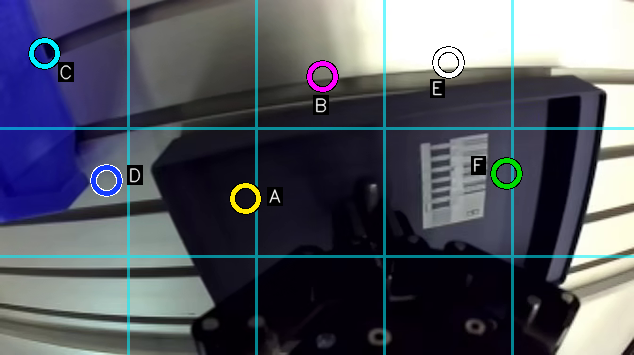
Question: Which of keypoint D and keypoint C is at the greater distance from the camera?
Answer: Keypoint D lies farther out.

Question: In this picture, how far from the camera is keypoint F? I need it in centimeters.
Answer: I'd say 16.9 cm.

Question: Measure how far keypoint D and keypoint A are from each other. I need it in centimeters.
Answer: Around 8.4 cm, point to point.

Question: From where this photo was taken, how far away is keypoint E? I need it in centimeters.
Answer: Looks like 15.0 cm.

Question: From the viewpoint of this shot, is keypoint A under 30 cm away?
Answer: yes

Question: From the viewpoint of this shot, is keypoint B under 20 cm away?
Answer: yes

